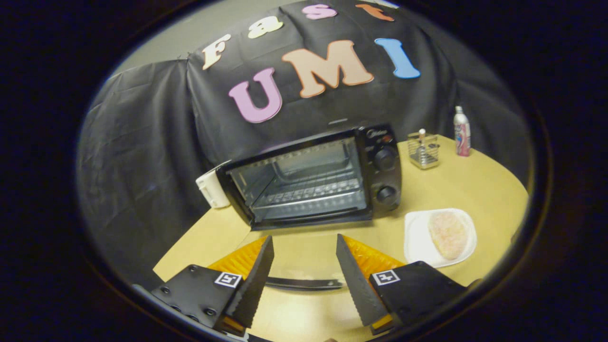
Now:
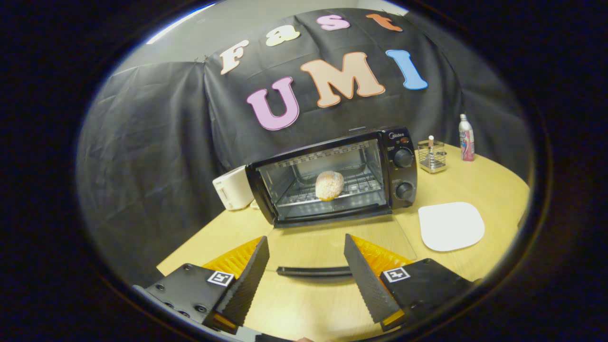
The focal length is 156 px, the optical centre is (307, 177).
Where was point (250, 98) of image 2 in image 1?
[231, 91]
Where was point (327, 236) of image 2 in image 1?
[304, 241]
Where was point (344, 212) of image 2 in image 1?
[322, 215]
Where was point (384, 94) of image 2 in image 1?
[372, 83]
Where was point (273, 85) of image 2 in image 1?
[255, 77]
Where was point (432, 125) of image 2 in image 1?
[425, 115]
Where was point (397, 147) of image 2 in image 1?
[378, 147]
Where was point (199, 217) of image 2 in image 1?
[187, 216]
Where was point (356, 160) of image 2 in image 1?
[340, 154]
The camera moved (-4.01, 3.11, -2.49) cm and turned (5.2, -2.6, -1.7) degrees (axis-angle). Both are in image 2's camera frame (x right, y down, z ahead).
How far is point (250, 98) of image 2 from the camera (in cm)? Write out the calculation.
Same point in image 1: (231, 91)
Lens distortion: too large to triangulate
Depth ~ 76.0 cm
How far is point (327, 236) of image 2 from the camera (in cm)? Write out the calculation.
Same point in image 1: (304, 241)
Lens distortion: too large to triangulate
Depth ~ 30.0 cm
